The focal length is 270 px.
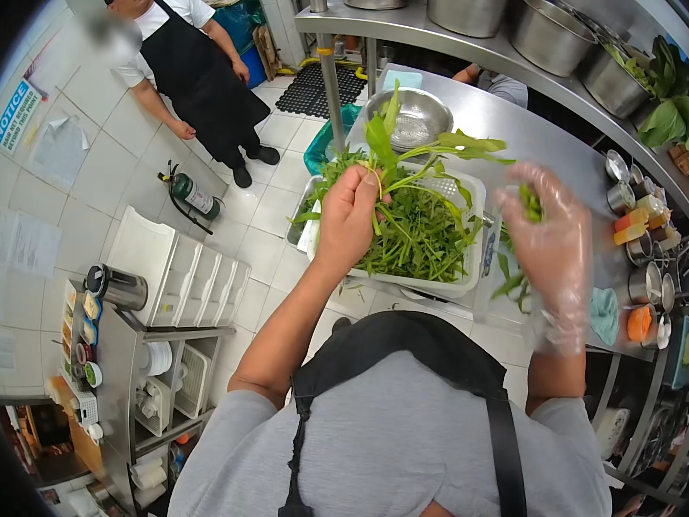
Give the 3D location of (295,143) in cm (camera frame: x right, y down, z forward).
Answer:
(-33.9, -77.2, 165.4)

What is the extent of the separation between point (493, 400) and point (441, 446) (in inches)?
3.34

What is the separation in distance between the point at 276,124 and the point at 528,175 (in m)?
1.906

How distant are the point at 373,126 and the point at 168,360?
119.8 centimetres

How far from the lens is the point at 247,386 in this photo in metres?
0.335

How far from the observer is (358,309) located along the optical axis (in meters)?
1.434

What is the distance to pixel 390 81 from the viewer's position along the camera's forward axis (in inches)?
29.98

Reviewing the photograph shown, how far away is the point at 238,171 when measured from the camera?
1.631 meters

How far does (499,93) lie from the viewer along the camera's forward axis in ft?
2.776

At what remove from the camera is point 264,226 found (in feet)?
5.246

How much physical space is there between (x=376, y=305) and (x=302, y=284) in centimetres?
114.1

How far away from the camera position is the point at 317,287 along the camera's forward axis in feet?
1.103

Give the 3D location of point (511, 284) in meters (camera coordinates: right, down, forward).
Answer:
(0.216, 0.035, 0.293)

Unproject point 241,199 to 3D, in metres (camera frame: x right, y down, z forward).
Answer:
(-0.686, -0.381, 1.630)

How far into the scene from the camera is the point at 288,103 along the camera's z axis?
175.6cm

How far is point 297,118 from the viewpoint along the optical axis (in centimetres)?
169.3

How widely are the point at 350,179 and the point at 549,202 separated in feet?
0.719

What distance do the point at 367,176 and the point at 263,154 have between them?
154.2cm
